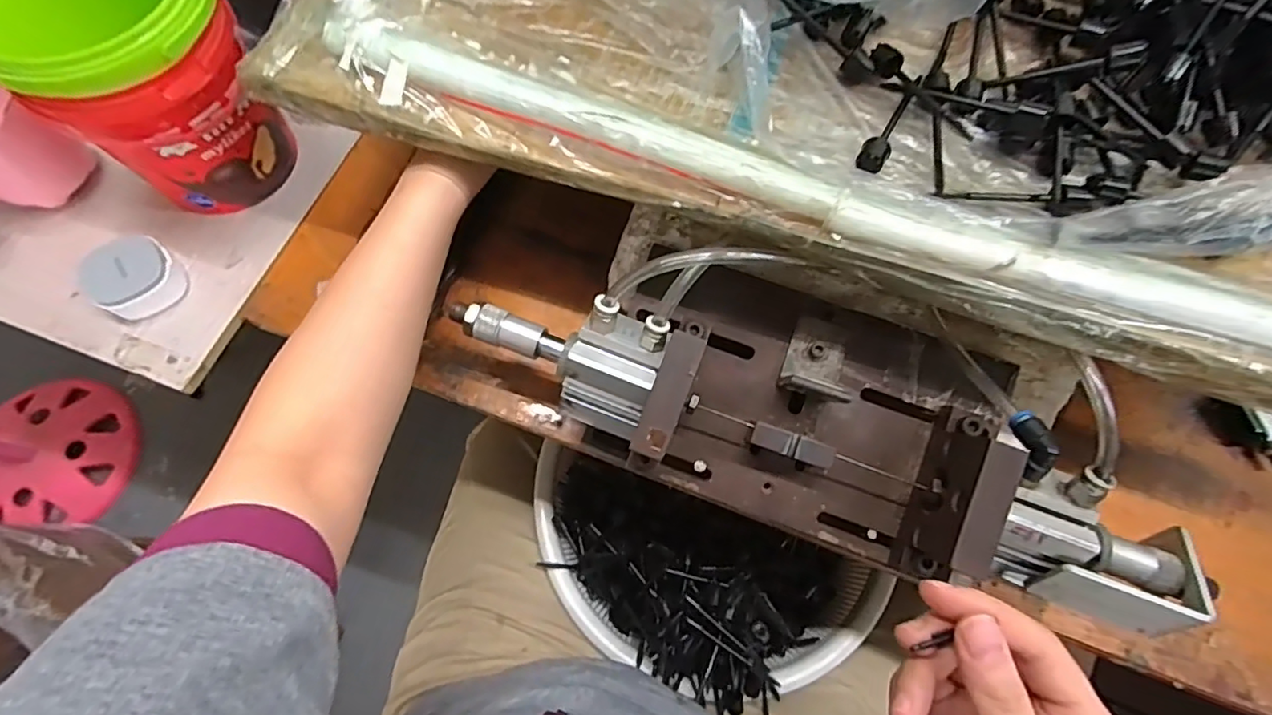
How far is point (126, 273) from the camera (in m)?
0.40
